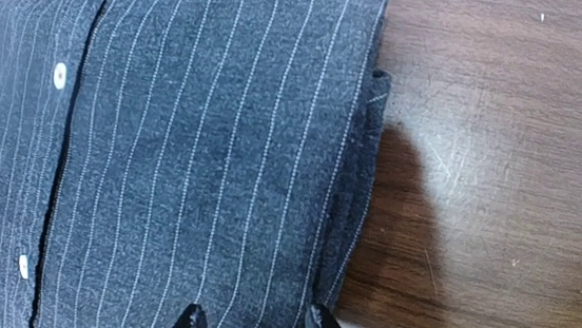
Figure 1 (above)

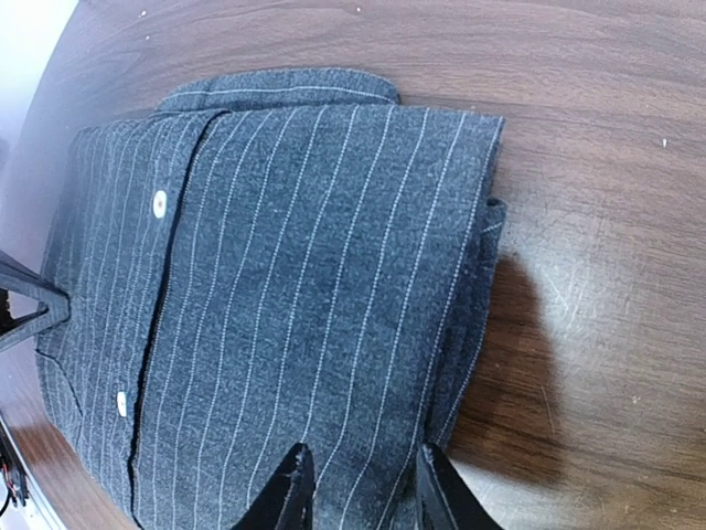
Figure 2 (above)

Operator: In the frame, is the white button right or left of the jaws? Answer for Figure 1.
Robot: left
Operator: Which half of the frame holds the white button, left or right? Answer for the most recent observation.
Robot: left
